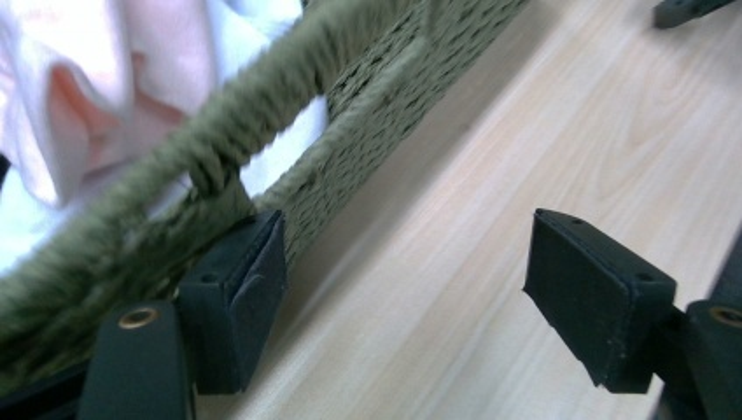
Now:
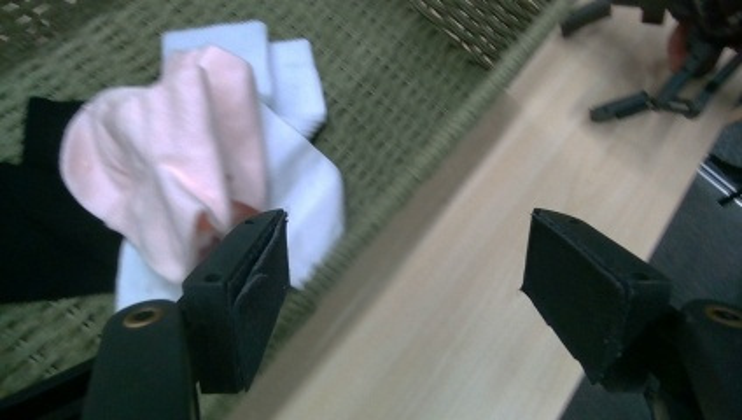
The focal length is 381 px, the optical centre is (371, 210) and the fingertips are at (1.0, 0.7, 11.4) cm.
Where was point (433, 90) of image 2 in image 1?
out of view
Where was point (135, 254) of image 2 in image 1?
[18, 179]
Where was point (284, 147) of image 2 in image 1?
[242, 51]
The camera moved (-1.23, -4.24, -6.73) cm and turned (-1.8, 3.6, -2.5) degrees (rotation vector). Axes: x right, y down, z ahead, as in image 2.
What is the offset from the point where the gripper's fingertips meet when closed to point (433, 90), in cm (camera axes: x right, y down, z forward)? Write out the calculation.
In image 1: out of view, so can't triangulate
Depth ~ 29.1 cm
Right of the camera = (x - centre x) * depth / focal length = (433 - 371) * 29.1 / 381 = 4.7 cm
Down from the camera = (y - centre y) * depth / focal length = (90 - 210) * 29.1 / 381 = -9.2 cm
Offset = (right, down, depth) - fingertips = (4.7, -9.2, 29.1) - (1.0, 0.7, 11.4) = (3.7, -9.9, 17.7) cm
Between the fingers? no
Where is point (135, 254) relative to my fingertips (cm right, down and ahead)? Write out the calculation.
In image 1: (18, 179)
Lens distortion: small
Corrected for the turn = (18, 179) rotated by (1.8, -3.6, 2.5) degrees = (-29, 148)
Disparity in x = -29 - 135 = -164 px
Pixels from centre = -29 - 371 = -400 px
Depth = (focal length * move right - pixels from centre * move ahead) / disparity = (381 * (-1.23) - (-400) * (-6.73)) / (-164) = (-468.63 - 2692) / (-164) = -3160.63 / (-164) = 19.3 cm
Right of the camera ~ -12.1 cm
Down from the camera ~ 2.3 cm
Offset = (right, down, depth) - fingertips = (-12.1, 2.3, 19.3) - (1.0, 0.7, 11.4) = (-13.1, 1.6, 7.9) cm
Between the fingers? no
